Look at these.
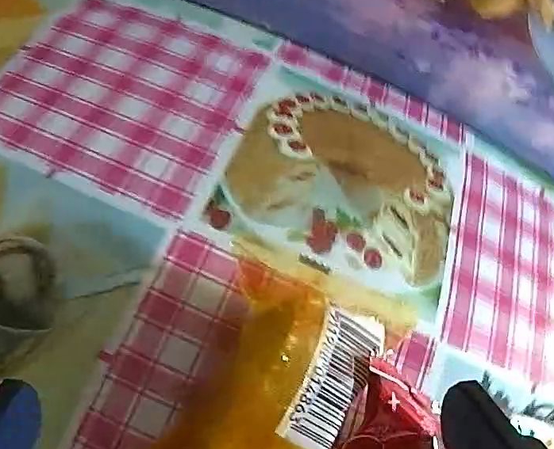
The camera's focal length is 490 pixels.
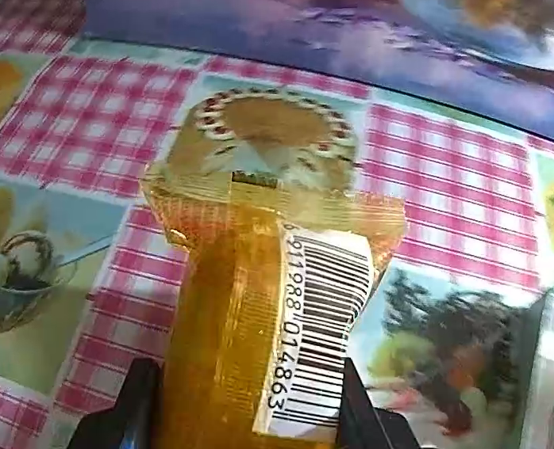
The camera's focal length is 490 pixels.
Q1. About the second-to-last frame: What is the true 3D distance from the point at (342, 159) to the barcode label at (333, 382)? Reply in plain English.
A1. That's roughly 13.4cm.

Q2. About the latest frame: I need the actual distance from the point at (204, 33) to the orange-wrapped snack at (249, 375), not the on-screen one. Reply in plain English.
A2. It's about 31.1cm.

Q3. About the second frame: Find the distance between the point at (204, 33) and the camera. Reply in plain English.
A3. The camera is 34.4cm from the point at (204, 33).

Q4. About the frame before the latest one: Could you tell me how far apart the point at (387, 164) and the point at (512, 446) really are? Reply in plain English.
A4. About 18.6cm apart.

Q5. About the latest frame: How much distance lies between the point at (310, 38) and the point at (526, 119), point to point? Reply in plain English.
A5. About 17.2cm apart.

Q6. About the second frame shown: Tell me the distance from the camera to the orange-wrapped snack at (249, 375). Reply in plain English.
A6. 9.0cm from the camera.

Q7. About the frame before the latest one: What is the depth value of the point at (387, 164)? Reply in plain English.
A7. The depth is 25.0cm.

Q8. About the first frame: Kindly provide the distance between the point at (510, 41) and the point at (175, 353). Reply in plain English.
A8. 24.0cm or so.

